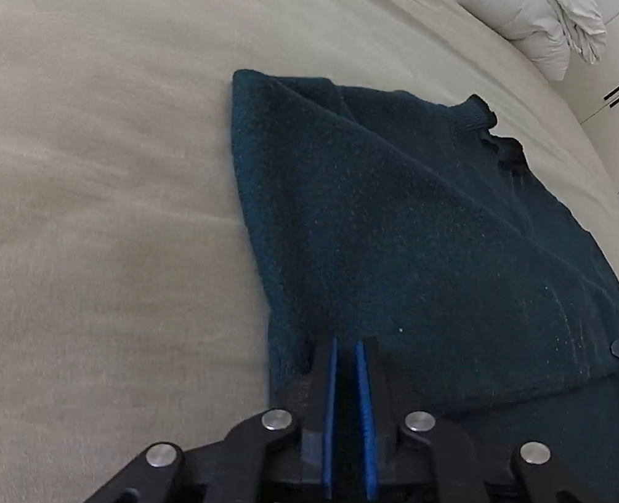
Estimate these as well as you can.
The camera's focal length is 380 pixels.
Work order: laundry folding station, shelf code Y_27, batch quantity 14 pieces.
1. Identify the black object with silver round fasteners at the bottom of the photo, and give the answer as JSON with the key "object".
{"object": "gripper"}
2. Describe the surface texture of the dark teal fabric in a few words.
soft, slightly fuzzy knit
3. Need the camera-distance difference: the surface at <493, 386> minus the surface at <50, 308>. No need to be exact.
Roughly 70 millimeters farther from the camera.
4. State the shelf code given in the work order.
Y_27
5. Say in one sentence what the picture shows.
A folded dark teal knit garment lies on a bed with a beige cover, with a black gripper with blue-edged fingers in front of it and white bedding in the top right corner.
